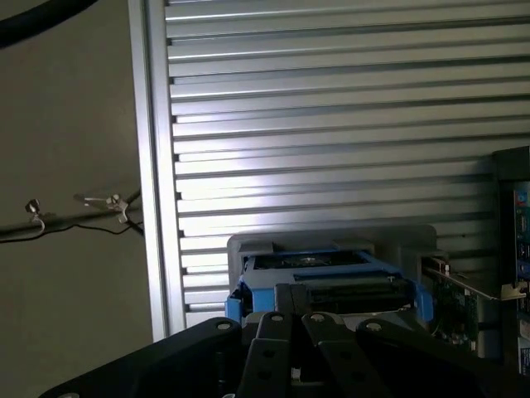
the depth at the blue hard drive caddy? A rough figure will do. 0.20 metres from the camera.
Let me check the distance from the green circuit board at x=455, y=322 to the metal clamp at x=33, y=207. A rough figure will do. Looks like 0.61 metres.
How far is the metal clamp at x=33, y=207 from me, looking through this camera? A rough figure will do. Looks like 0.53 metres.
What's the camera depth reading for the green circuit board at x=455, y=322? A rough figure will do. I'd say 0.28 metres.
